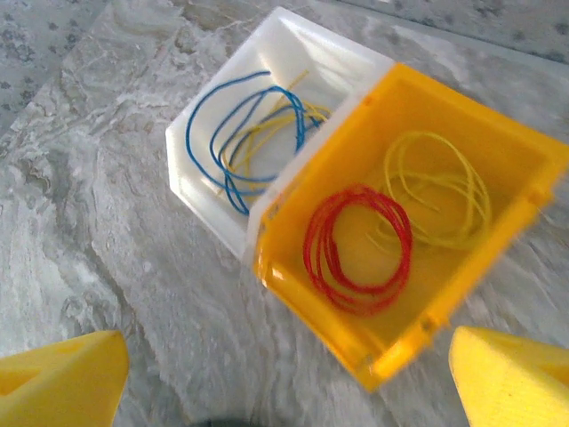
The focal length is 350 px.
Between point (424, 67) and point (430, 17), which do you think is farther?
point (430, 17)

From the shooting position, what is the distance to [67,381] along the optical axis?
7.1 centimetres

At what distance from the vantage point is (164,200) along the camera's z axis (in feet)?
1.203

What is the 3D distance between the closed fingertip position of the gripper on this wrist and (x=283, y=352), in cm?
20.1

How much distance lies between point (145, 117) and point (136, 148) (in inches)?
1.58

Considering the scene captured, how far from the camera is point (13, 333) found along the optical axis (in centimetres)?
38.0

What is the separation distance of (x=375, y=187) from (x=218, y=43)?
0.271 metres

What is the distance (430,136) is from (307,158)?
0.088m

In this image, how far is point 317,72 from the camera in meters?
0.315

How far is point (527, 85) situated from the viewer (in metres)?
0.280

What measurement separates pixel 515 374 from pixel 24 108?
25.30 inches

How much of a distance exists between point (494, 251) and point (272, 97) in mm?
228

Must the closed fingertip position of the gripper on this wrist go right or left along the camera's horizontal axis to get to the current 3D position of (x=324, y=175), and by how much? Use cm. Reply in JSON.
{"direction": "right", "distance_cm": 2.7}

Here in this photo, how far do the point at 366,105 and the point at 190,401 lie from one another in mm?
274

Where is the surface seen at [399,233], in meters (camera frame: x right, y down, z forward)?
(0.081, 0.014, 0.247)

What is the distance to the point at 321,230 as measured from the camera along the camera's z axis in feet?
0.884

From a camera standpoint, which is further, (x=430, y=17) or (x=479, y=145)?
(x=430, y=17)

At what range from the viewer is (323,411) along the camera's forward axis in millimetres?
256

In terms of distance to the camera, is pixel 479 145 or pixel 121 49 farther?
pixel 121 49

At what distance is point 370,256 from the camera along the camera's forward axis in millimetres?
276

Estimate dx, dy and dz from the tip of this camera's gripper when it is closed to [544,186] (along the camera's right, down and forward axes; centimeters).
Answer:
(13.7, -5.0, 9.0)

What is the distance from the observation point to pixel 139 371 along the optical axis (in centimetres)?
31.6

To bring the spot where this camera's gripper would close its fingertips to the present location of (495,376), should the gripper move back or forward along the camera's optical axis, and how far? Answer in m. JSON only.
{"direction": "back", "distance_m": 0.018}

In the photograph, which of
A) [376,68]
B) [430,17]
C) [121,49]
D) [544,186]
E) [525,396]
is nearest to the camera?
[525,396]

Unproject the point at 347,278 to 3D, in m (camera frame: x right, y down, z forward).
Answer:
(0.048, 0.051, 0.271)

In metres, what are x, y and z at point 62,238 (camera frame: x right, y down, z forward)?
(-0.259, 0.029, 0.400)

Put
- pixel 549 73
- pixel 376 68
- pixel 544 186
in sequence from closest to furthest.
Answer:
pixel 544 186
pixel 376 68
pixel 549 73
